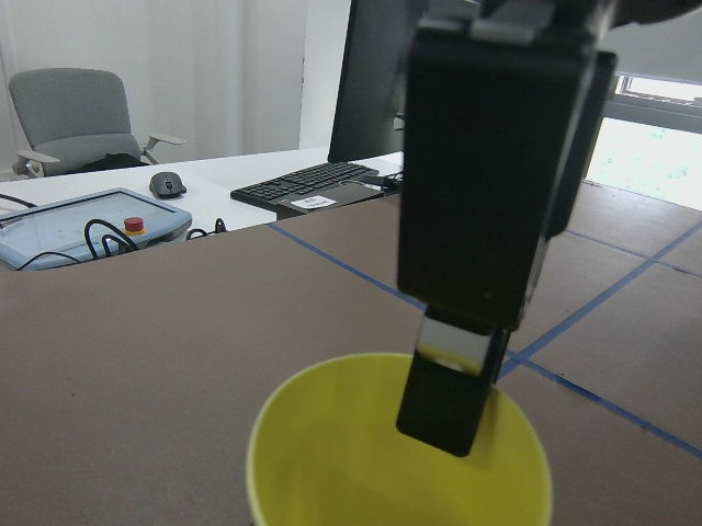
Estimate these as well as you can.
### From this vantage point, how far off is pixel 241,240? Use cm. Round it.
66 centimeters

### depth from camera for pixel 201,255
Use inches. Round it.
24 inches

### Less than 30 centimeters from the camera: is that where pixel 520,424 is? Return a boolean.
true

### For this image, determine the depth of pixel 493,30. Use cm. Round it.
9 centimeters

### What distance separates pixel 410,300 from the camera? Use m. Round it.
0.56 meters

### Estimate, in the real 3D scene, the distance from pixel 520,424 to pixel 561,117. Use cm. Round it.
9 centimeters

